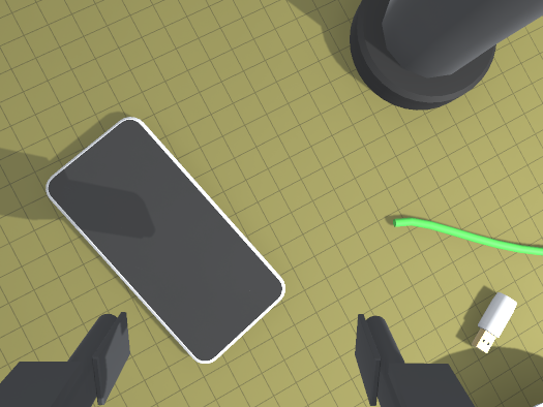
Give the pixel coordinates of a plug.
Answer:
(493, 321)

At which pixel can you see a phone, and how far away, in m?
[166, 239], 0.244 m

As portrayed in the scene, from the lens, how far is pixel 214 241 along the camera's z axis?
0.808 ft

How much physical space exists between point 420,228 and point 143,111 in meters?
0.19

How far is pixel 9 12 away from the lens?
0.25 meters

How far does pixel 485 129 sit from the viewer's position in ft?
0.89

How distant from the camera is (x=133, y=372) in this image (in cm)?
24.7

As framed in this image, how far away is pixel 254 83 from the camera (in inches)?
10.29

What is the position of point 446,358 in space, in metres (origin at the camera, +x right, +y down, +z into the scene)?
(0.110, 0.098, 0.262)

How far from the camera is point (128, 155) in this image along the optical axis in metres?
0.24

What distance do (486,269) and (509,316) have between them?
0.102 ft

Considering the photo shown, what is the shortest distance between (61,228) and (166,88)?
0.343 ft

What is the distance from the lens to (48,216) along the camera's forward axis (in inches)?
9.74

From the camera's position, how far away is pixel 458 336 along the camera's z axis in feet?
0.86

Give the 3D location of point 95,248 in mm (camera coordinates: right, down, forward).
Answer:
(-101, 26, 241)

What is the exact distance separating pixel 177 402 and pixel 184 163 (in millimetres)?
142
